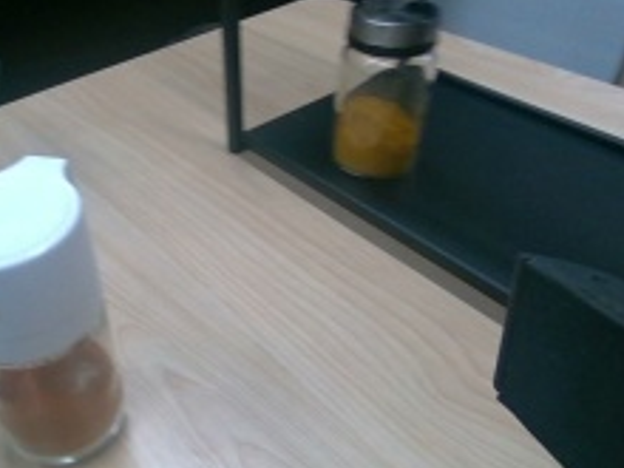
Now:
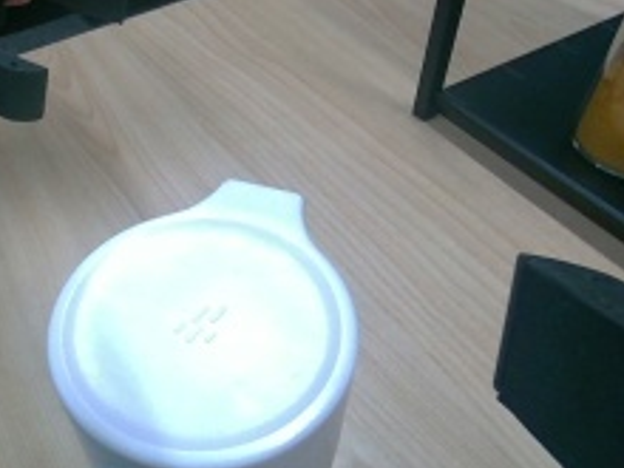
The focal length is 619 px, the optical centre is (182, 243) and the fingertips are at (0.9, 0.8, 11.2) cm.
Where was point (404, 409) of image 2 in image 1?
[201, 335]
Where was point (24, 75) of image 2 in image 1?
out of view
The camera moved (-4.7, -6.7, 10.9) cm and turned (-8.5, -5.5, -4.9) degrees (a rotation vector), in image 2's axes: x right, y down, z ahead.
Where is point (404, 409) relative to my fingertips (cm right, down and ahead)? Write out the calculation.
Same point in image 1: (201, 335)
Lens distortion: small
Corrected for the turn = (201, 335) rotated by (8.5, 5.5, 4.9) degrees = (256, 247)
Parallax in y = 247 - 409 = -162 px
Pixels from centre = 247 - 243 = 4 px
Depth = (focal length * move down - pixels from centre * move ahead) / parallax = (619 * (-6.7) - 4 * 10.9) / (-162) = (-4147.3 - 43.6) / (-162) = -4190.9 / (-162) = 25.9 cm
Right of the camera = (x - centre x) * depth / focal length = (404 - 182) * 25.9 / 619 = 9.3 cm
Down from the camera = (y - centre y) * depth / focal length = (409 - 243) * 25.9 / 619 = 6.9 cm
From the fingertips = (right, down, depth) - fingertips = (9.3, 6.9, 25.9) - (0.9, 0.8, 11.2) = (8.4, 6.1, 14.7) cm
Would the fingertips close on that exact spot? no
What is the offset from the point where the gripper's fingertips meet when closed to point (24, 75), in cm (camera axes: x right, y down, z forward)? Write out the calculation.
Same point in image 1: out of view, so can't triangulate
Depth: about 24.1 cm
Right of the camera = (x - centre x) * depth / focal length = (24 - 182) * 24.1 / 619 = -6.2 cm
Down from the camera = (y - centre y) * depth / focal length = (75 - 243) * 24.1 / 619 = -6.5 cm
From the fingertips = (right, down, depth) - fingertips = (-6.2, -6.5, 24.1) - (0.9, 0.8, 11.2) = (-7.1, -7.3, 12.9) cm
Would the fingertips close on that exact spot? no
